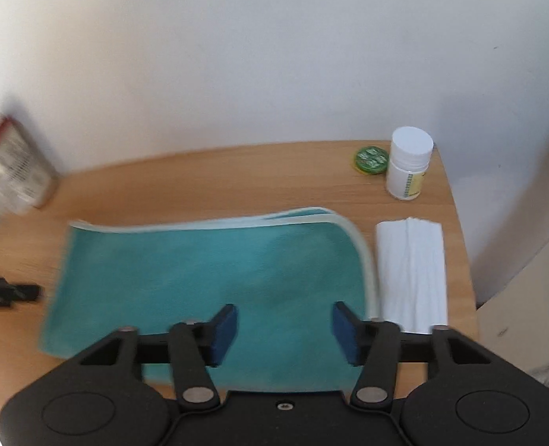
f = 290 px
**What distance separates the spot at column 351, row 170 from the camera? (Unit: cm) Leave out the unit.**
33.4

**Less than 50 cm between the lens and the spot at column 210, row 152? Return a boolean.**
true

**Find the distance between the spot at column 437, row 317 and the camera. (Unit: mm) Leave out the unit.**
206

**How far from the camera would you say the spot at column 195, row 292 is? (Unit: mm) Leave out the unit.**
275

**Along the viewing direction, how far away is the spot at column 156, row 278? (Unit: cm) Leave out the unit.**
28.9

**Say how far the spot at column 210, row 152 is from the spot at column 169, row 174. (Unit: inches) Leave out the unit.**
2.5

